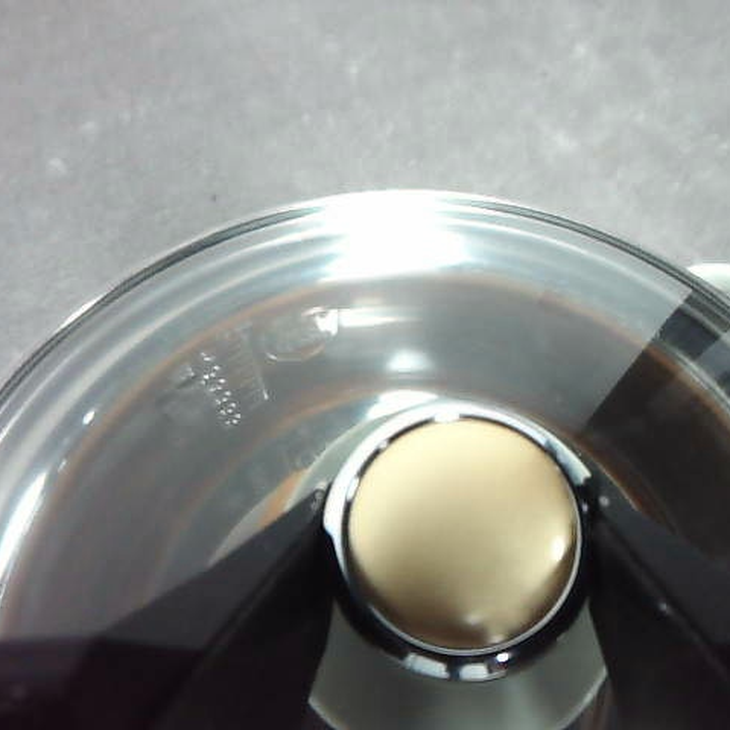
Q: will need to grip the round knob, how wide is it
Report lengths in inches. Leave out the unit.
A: 1.4
